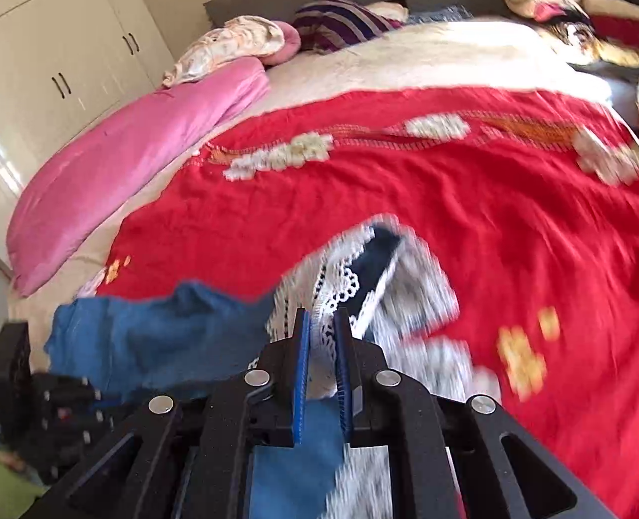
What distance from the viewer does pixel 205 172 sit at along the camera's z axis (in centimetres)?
56.8

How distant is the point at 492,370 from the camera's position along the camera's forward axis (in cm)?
18.1

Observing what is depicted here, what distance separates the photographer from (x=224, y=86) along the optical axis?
0.830m

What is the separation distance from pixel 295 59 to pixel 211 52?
1.557 ft

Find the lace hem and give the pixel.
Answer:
(343,276)

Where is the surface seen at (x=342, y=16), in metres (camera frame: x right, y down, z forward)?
(0.115, -1.160, 1.142)

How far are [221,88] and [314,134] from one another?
0.521 metres

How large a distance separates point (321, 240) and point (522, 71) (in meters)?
0.653

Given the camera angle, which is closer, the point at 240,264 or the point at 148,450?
the point at 148,450

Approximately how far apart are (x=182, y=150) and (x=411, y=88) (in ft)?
2.103

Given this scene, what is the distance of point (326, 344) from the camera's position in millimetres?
133

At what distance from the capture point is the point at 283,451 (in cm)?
19.3

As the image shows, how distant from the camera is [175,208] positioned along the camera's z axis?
476 millimetres

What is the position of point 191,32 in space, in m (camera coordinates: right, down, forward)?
(-1.155, -2.013, 2.031)

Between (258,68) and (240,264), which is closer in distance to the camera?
(240,264)

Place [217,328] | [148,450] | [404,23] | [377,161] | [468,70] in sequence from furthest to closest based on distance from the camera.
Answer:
1. [404,23]
2. [468,70]
3. [377,161]
4. [217,328]
5. [148,450]

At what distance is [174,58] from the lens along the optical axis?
2320 millimetres

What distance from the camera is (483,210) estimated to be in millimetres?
282
